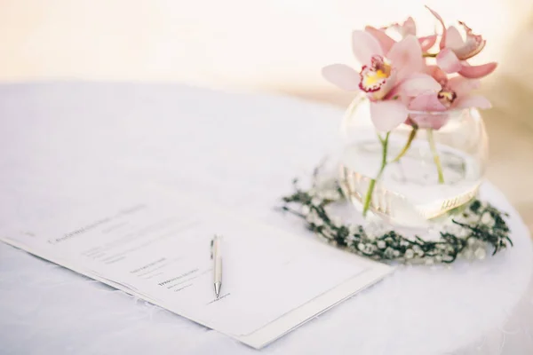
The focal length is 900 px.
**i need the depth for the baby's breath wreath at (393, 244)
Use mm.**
861 mm.

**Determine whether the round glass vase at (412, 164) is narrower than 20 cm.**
Yep.

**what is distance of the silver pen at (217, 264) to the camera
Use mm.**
832 mm.

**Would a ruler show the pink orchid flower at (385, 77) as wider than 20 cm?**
Nope.

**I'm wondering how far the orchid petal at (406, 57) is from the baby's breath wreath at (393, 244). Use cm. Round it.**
18 cm.

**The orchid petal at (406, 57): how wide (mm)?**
33 mm.

